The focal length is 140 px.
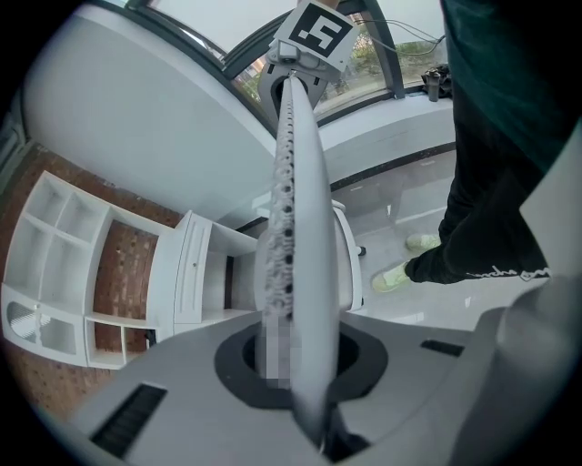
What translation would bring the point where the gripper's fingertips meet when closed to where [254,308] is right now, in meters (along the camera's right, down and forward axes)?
(-0.373, 0.670, 1.092)

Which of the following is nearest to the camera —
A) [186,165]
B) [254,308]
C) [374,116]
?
[374,116]

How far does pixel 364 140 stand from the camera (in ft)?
2.178

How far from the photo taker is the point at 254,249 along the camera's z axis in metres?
1.396

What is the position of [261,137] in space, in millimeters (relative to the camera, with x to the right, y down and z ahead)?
(-180, -565, 698)

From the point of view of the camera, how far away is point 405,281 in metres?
0.636

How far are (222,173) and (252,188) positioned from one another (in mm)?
252

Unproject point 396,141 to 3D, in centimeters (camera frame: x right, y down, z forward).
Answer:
(65.2, -58.2, 64.1)

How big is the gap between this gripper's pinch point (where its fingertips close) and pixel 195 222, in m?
0.838

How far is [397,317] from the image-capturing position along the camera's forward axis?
0.590 meters

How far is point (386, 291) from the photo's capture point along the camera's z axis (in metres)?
0.678

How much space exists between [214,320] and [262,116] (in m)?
1.279

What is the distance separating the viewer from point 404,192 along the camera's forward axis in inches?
30.27

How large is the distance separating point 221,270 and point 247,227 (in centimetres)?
57.8

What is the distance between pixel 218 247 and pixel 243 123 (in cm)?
107.7

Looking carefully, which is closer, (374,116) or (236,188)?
(374,116)

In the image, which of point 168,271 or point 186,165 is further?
point 186,165

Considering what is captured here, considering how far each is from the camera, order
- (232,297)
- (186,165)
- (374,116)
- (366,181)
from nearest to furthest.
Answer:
(374,116)
(186,165)
(366,181)
(232,297)

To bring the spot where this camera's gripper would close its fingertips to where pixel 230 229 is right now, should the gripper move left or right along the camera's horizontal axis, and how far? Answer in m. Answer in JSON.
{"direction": "left", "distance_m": 0.447}

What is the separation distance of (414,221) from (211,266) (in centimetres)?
178.3

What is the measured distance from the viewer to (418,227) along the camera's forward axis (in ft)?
2.207

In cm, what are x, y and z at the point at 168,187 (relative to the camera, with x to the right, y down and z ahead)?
(-98.5, -37.6, 84.4)

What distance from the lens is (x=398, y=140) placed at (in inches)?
24.87

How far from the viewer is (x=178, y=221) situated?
1148 millimetres

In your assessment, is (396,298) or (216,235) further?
(216,235)

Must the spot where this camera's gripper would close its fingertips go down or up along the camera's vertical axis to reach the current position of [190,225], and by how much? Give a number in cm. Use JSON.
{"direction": "up", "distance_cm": 10.4}

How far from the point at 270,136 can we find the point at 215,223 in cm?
70.5
